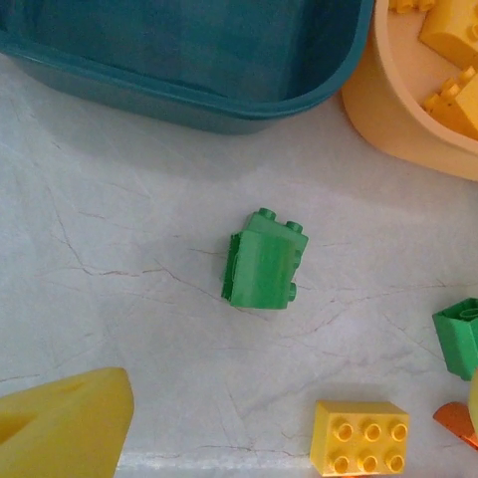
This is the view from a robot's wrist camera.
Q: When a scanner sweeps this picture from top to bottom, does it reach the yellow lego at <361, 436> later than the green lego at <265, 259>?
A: yes
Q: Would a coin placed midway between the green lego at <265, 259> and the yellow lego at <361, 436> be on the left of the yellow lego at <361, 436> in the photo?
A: yes
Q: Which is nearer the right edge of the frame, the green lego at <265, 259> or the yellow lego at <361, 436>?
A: the yellow lego
